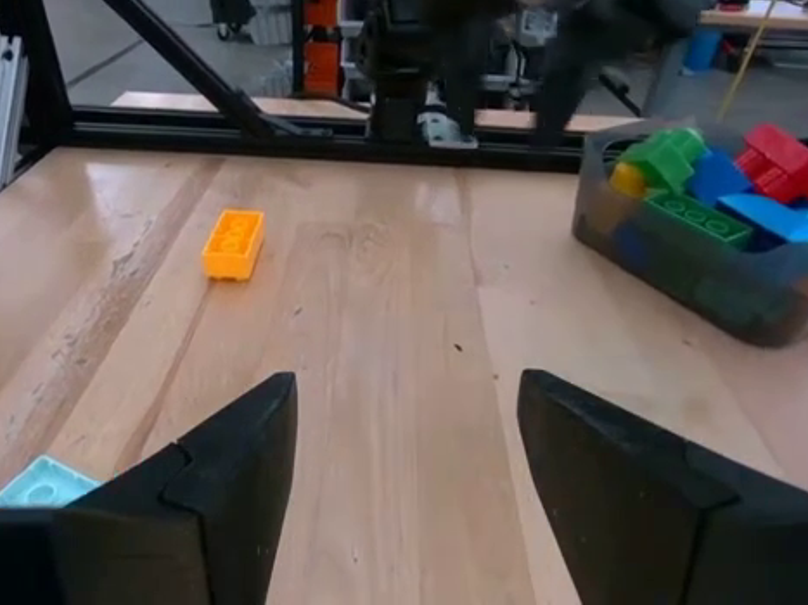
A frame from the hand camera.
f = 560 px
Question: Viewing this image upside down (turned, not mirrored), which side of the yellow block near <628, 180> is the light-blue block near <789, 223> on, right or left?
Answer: left

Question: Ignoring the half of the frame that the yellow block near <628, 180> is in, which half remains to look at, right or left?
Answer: left

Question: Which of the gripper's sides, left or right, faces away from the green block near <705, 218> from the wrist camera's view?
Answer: left

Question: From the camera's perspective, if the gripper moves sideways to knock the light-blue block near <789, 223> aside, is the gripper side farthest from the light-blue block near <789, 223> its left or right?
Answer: left

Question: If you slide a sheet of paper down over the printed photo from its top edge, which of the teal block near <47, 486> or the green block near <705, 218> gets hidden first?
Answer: the green block

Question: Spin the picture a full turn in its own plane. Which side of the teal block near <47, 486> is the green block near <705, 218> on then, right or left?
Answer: right

